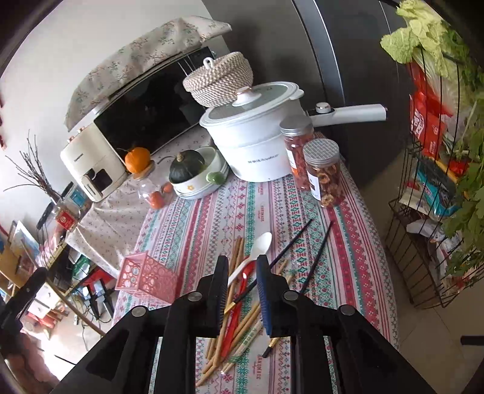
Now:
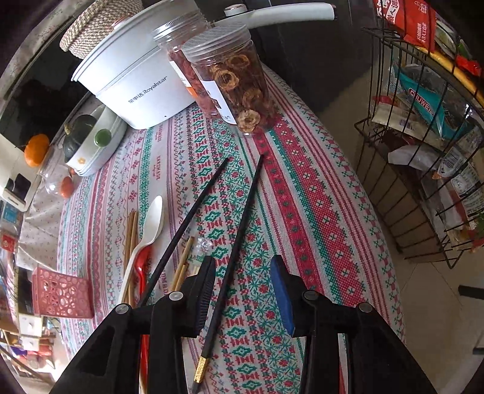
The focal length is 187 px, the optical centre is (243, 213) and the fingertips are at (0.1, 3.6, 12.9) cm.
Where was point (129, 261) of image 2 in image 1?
[238, 268]
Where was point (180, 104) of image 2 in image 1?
[281, 174]
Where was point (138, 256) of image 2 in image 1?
[246, 266]
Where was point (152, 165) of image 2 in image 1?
[257, 211]
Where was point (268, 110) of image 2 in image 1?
[338, 193]
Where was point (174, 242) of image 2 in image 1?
[274, 261]
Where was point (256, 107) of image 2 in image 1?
[332, 192]
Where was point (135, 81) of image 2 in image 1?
[258, 151]
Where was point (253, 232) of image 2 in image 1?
[322, 261]
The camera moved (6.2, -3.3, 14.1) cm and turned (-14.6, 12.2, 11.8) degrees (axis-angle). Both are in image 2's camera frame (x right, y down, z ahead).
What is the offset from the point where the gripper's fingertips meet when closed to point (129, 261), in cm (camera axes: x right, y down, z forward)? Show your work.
Same point in image 1: (238, 268)
Lens distortion: too large to triangulate
Depth by eye ~ 17.3 cm
Right of the camera ~ -12.5 cm
Down from the camera ~ 5.3 cm
From the fingertips = (right, down, depth) - fingertips = (-12.5, 5.3, 17.3) - (0.1, 3.6, 12.9) = (-12.6, 1.7, 4.4) cm
Would closing now pinch that exact spot? no
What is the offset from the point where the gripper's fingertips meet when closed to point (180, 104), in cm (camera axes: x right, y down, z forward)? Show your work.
Same point in image 1: (281, 174)
Lens distortion: too large to triangulate
Depth by eye ~ 22.5 cm
Right of the camera ~ -9.0 cm
Down from the camera ~ -15.6 cm
From the fingertips = (right, down, depth) - fingertips = (-9.0, -15.6, 22.5) - (0.1, 3.6, 12.9) = (-9.1, -19.2, 9.6) cm
Would closing now pinch that exact spot? no
